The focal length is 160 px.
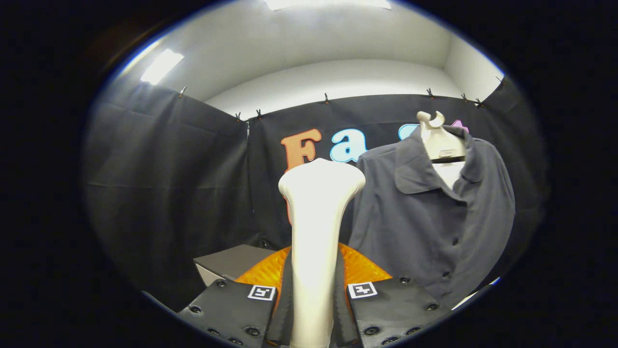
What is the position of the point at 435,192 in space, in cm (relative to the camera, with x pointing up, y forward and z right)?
(-2.8, 24.7, 24.8)

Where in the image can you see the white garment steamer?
[316, 232]

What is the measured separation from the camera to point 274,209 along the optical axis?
1208 millimetres

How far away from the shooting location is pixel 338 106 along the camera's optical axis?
115.6 centimetres

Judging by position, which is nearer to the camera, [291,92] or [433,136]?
[433,136]

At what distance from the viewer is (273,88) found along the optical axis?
1962mm

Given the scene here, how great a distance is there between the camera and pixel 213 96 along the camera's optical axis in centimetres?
254.1

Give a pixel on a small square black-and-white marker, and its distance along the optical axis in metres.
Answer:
(261,292), 0.058 metres

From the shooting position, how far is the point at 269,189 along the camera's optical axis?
1244mm

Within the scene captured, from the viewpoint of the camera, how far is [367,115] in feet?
3.487

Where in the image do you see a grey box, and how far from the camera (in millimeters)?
(229, 263), 487 millimeters

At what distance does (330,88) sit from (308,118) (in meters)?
0.902

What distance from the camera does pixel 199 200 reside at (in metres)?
0.786

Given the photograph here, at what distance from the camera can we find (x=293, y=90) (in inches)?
71.95

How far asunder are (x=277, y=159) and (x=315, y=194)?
1152mm

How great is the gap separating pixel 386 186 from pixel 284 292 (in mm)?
292

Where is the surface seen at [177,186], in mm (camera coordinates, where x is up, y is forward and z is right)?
(-39, 648, -761)

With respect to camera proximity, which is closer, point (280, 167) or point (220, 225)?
point (220, 225)

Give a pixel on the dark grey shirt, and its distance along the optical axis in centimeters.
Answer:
(434, 217), 23.6 centimeters

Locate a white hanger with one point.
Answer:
(436, 137)

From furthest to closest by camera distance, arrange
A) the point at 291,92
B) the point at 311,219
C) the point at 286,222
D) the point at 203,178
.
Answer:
1. the point at 291,92
2. the point at 286,222
3. the point at 203,178
4. the point at 311,219

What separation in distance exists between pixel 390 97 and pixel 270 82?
1.956 metres
